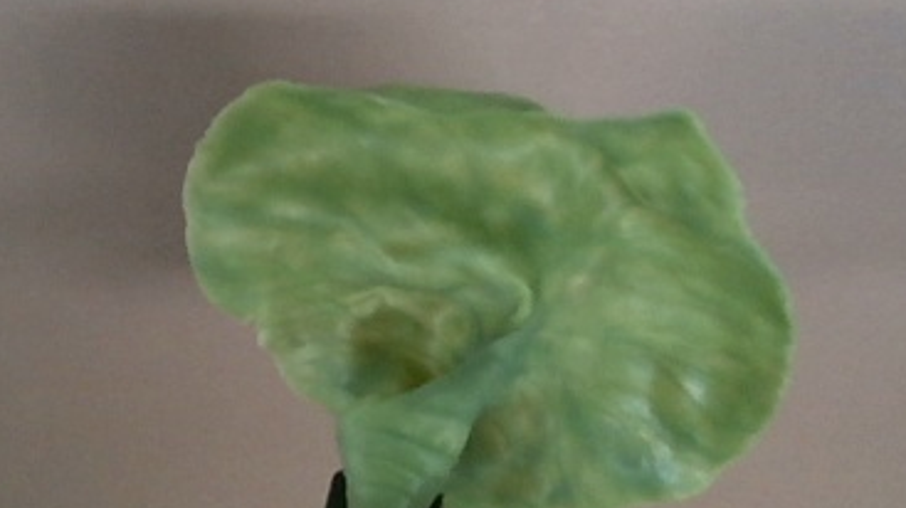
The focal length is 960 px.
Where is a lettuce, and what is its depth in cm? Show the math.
Position in the image: (485, 307)
Edge pixels: (260, 345), (745, 222)
Span in pixels = sqrt((745 - 260)^2 + (345 - 222)^2) = 500 px
True span: about 8.0 cm
Depth = focal length * true span / span in pixels = 960 * 8.0 / 500 = 15.4 cm
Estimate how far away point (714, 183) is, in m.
0.155
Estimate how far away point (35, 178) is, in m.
0.304
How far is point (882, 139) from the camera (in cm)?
31.2
